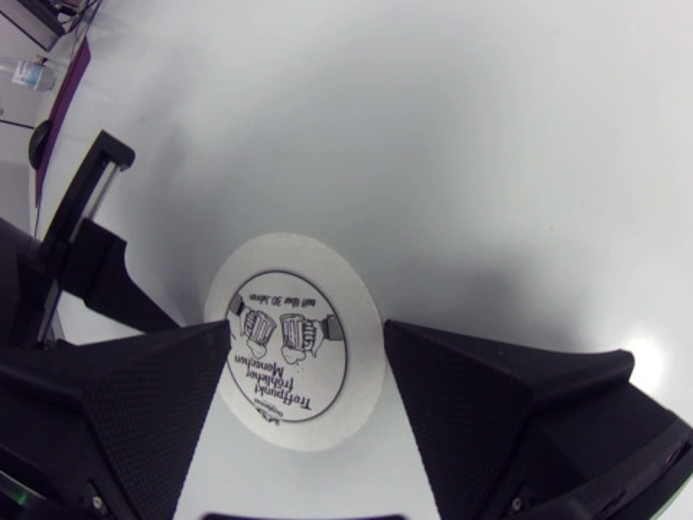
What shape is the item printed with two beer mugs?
Round, like a flat disc
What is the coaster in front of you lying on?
A smooth white surface
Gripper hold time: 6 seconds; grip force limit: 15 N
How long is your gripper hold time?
6 seconds
Let me know the depth of the spot at pixel (x=363, y=334). Use m. Return JSON.
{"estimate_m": 0.122}
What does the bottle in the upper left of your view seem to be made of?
It seems to be made of clear plastic.
Give the depth of the spot at pixel (x=521, y=289) relative to the camera. Use m. Return JSON.
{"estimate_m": 0.097}
